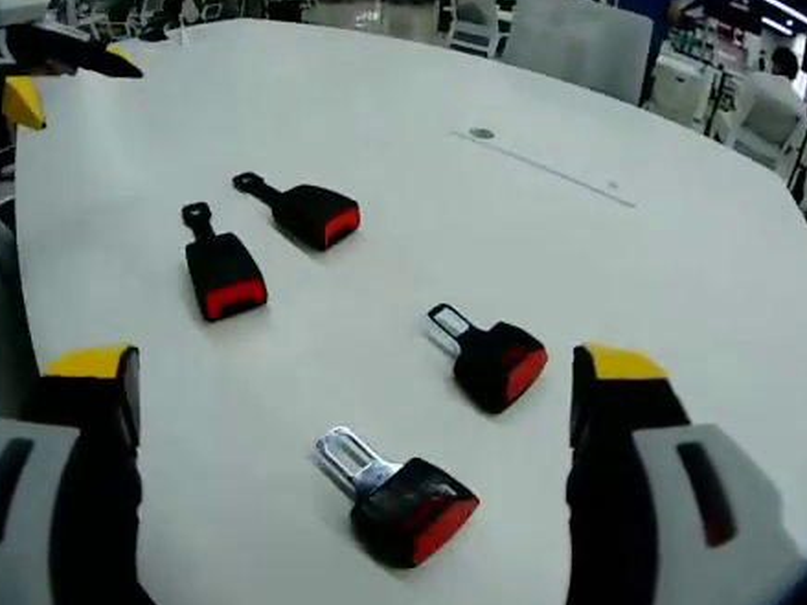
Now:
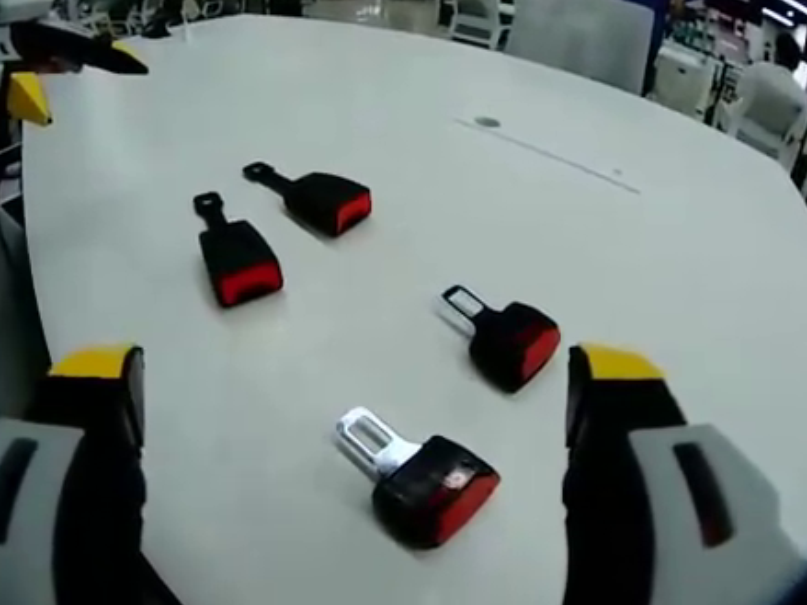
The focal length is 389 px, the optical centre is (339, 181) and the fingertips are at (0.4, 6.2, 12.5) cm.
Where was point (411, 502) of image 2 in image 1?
[388, 523]
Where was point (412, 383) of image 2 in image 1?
[396, 401]
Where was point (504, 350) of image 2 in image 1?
[489, 371]
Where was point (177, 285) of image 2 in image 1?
[163, 297]
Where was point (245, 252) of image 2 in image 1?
[231, 266]
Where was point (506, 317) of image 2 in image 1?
[492, 337]
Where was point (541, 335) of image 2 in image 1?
[527, 357]
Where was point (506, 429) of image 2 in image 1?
[489, 450]
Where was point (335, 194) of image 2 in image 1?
[323, 207]
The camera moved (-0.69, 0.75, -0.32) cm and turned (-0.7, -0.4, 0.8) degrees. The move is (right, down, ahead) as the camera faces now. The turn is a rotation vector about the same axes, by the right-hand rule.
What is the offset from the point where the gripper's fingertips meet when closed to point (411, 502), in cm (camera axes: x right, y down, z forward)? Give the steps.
In image 1: (388, 523)
Lens distortion: too large to triangulate
Depth ≈ 12.5 cm
Right of the camera ≈ 3.1 cm
Down from the camera ≈ 14.1 cm
Offset = (right, down, depth) − fingertips = (3.1, 14.1, 12.5) − (0.4, 6.2, 12.5) = (2.7, 7.9, 0.0) cm
Is that point where the fingertips would close? no
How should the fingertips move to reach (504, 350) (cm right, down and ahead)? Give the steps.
In image 1: (489, 371)
Lens distortion: too large to triangulate
Depth ≈ 19.9 cm
Right of the camera ≈ 9.7 cm
Down from the camera ≈ 10.0 cm
Offset = (right, down, depth) − fingertips = (9.7, 10.0, 19.9) − (0.4, 6.2, 12.5) = (9.3, 3.8, 7.4) cm
Is that point where the fingertips would close? no
